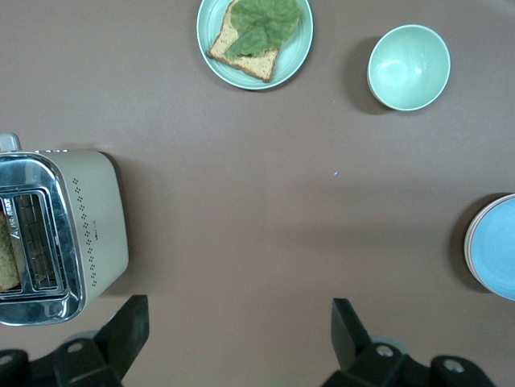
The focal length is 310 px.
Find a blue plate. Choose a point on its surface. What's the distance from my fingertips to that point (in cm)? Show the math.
Where the fingertips would meet: at (240, 315), depth ≈ 16.4 cm
Blue plate: at (496, 245), depth ≈ 58.7 cm
Ahead = object depth - fingertip depth = 58.7 - 16.4 = 42.3 cm
Right of the fingertips ≈ 45.9 cm
Down from the fingertips ≈ 3.0 cm
Distance = √(ahead² + right² + down²) = √(42.3² + 45.9² + 3.0²) = 62.5 cm
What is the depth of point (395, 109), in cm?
52.6
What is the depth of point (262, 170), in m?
0.59
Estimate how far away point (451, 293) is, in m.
0.62
